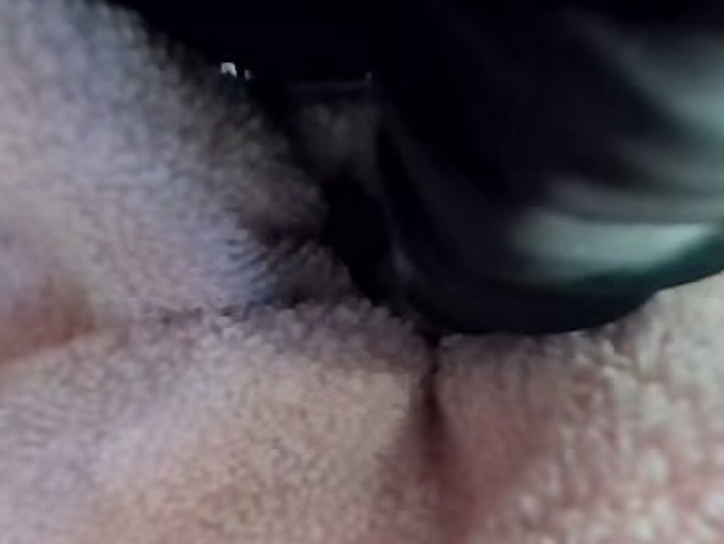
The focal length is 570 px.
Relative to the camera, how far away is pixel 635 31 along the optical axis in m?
0.05

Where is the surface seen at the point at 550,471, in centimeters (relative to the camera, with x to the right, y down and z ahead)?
(2.4, 2.5, 7.0)

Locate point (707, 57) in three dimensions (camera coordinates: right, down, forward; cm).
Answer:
(3.0, -1.8, 4.9)

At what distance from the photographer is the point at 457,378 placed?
0.07 meters

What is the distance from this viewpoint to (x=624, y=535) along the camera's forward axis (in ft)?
0.21

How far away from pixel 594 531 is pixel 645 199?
0.127ft

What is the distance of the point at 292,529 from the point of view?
0.07m

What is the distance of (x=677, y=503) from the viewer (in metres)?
0.06

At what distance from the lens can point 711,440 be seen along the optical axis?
0.07 m

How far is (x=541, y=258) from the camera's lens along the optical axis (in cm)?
6.7

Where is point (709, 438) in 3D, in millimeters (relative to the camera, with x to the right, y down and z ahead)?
(42, 20, 66)

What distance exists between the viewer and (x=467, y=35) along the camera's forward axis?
0.06 metres

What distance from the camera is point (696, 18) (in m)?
0.05
